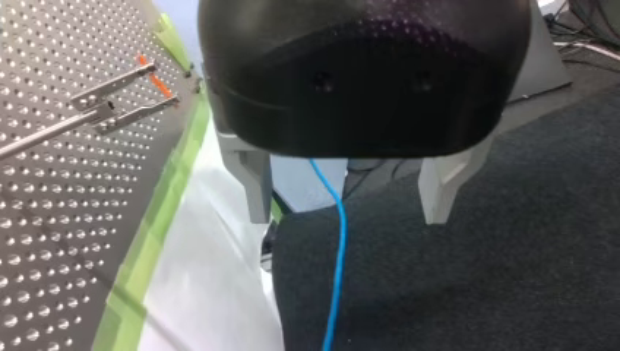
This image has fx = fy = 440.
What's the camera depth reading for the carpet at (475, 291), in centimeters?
72.9cm.

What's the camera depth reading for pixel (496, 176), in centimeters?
80.3cm.

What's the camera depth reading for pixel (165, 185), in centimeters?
55.8cm.

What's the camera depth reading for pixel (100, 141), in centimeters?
46.5cm.

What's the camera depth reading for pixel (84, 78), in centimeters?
47.2cm.

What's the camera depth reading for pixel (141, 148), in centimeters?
53.2cm.

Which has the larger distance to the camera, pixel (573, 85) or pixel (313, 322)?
Pixel (573, 85).

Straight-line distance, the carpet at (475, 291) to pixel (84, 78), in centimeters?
63.6cm.

